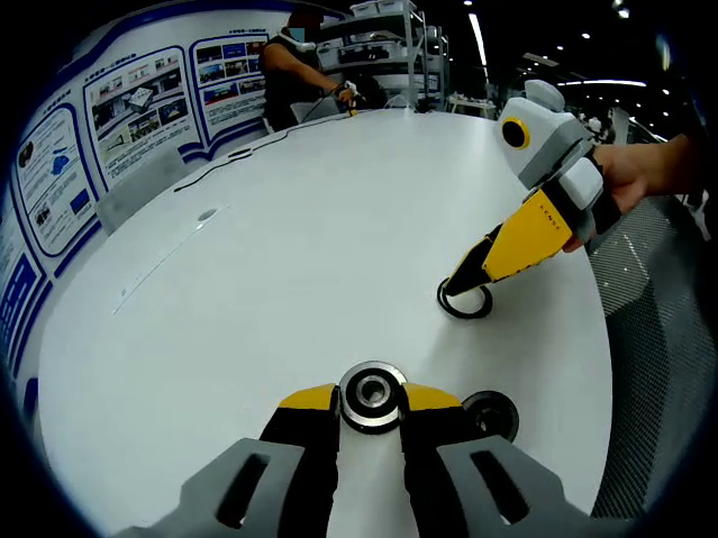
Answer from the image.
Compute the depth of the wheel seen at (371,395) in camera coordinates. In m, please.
Roughly 0.122 m
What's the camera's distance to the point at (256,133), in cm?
Roughly 205.8 cm
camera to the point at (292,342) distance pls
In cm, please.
Roughly 17.3 cm
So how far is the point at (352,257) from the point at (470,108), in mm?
Roughly 5686 mm
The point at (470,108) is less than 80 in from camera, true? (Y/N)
N
